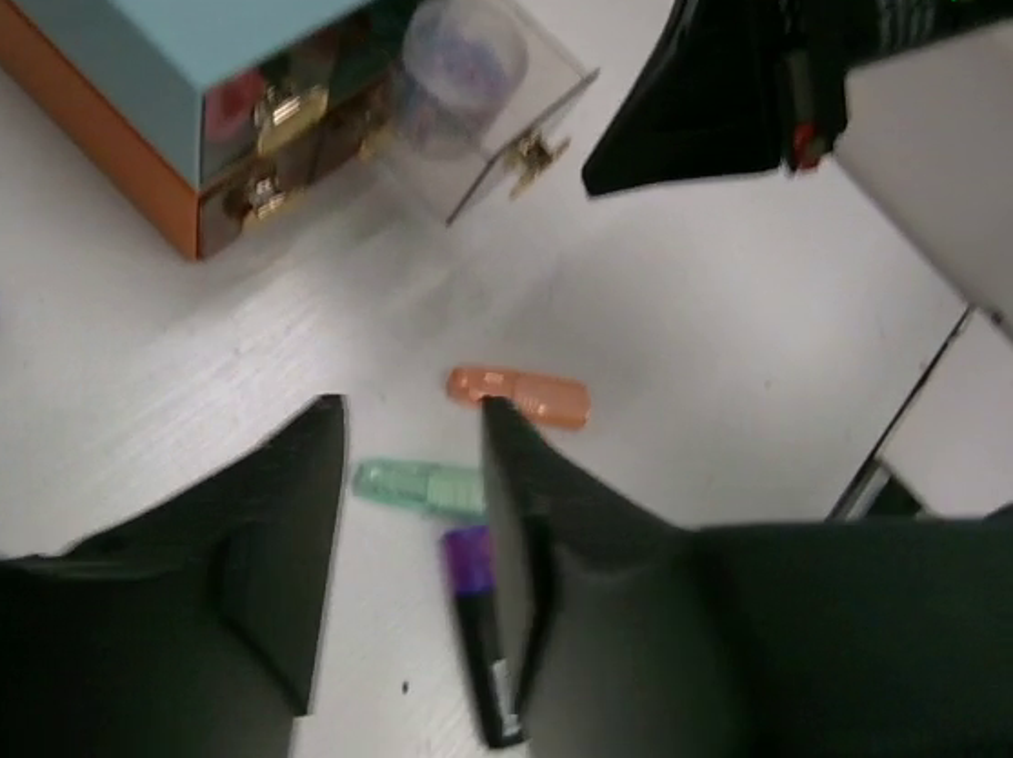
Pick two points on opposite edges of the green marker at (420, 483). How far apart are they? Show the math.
True size ≈ 2.4 cm
Opposite edges: (417, 509), (423, 462)
Size in the image = √((423 − 417)² + (509 − 462)²) = 47 px
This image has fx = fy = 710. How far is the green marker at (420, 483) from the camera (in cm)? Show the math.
Depth = focal length × true size ÷ size in the image = 710 × 2.4 ÷ 47 = 36.3 cm
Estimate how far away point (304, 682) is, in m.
0.11
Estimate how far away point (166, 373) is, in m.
0.36
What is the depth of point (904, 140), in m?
0.55
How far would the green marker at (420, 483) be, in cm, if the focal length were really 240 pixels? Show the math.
Depth = focal length × true size ÷ size in the image = 240 × 2.4 ÷ 47 = 12.3 cm
